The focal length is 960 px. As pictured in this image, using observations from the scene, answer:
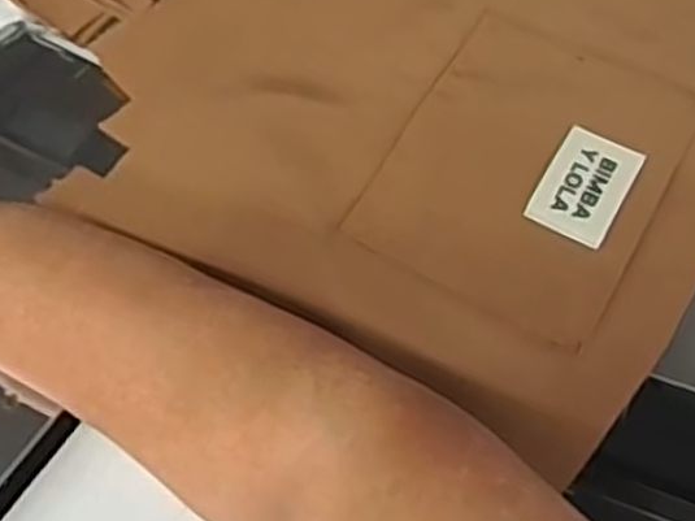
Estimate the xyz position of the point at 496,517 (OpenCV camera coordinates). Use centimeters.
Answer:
(4.5, 7.7, 29.1)

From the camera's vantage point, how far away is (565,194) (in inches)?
18.77

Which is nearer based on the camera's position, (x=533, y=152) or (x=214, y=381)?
(x=214, y=381)

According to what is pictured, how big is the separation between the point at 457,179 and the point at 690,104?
134 mm

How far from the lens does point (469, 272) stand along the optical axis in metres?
0.466

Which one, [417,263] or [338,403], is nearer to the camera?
[338,403]

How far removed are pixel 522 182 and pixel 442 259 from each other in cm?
5.9

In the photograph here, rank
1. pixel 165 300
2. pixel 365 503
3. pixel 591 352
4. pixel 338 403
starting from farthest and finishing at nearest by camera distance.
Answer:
pixel 591 352, pixel 165 300, pixel 338 403, pixel 365 503

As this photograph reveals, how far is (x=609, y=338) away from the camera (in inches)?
17.84

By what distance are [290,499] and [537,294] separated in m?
0.171

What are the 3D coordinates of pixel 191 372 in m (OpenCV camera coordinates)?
(-0.057, 0.041, 0.367)

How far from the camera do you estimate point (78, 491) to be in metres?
0.436

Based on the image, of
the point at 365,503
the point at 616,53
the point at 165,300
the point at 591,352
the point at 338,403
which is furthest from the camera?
the point at 616,53

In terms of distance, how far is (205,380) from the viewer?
36.3 cm

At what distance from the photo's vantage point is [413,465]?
12.29 inches

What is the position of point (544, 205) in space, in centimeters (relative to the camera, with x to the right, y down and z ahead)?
(10.0, -2.7, 47.6)

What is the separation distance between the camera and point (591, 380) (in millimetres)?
450

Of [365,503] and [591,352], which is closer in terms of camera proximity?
[365,503]

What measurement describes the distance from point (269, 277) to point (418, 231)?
0.253ft

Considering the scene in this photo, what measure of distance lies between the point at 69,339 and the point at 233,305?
0.066m

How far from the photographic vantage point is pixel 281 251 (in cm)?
48.1

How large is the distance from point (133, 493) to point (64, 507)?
0.100 ft

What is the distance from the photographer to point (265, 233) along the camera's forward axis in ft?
1.593
